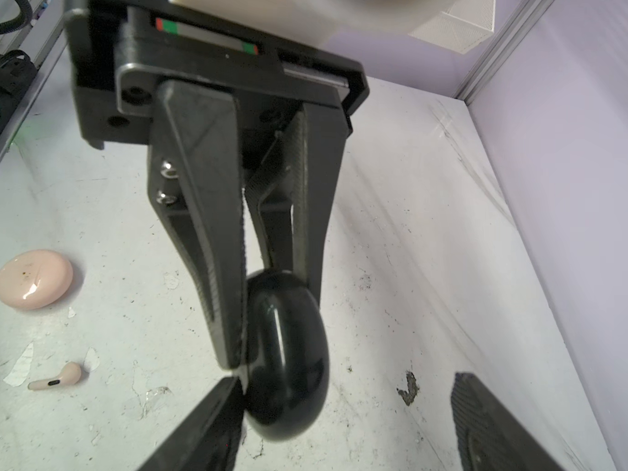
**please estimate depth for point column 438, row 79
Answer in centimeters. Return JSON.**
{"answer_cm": 64.7}

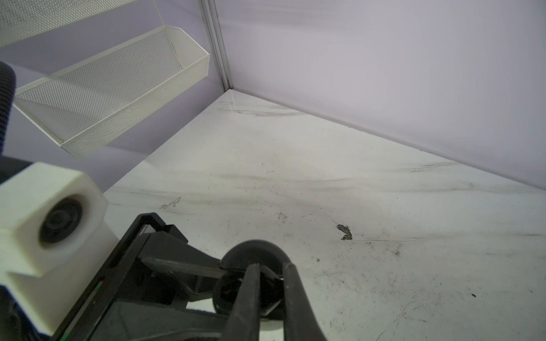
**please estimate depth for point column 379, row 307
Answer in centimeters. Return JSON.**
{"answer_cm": 29.2}

